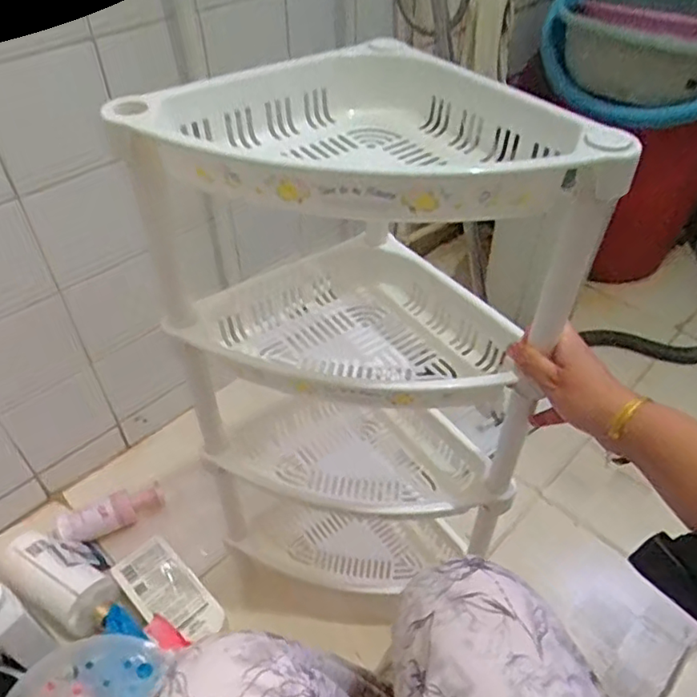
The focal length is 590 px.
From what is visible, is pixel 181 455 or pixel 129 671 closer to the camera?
pixel 129 671

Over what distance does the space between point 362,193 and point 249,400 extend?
0.533m

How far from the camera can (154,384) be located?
43.33 inches

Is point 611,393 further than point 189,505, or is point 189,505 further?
point 189,505

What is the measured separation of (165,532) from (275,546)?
26.7cm

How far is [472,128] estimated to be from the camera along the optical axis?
51.3 centimetres

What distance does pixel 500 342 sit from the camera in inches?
23.67

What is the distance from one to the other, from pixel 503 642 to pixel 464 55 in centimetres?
130.1

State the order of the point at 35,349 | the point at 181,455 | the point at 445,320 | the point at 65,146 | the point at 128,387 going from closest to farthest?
1. the point at 445,320
2. the point at 65,146
3. the point at 35,349
4. the point at 128,387
5. the point at 181,455

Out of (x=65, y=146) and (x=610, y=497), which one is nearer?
(x=65, y=146)

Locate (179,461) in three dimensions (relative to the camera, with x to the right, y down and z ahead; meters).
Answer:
(-0.338, 0.226, 1.184)

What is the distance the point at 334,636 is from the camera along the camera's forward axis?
3.029 ft

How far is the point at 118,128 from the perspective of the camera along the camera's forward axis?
0.429m

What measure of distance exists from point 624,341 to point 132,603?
3.863 feet

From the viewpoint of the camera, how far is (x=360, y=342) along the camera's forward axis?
64.8 centimetres

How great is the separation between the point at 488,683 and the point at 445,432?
40.3cm

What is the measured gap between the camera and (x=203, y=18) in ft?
2.748

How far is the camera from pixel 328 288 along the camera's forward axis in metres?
0.688

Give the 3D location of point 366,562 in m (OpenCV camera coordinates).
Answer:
(0.028, 0.332, 0.922)

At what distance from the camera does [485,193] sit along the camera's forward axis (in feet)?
1.321

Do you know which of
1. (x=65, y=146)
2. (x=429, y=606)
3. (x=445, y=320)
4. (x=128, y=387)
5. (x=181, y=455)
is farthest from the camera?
(x=181, y=455)

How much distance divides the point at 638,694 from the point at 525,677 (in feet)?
1.970

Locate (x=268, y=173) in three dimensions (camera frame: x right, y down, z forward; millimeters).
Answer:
(-55, -120, 406)
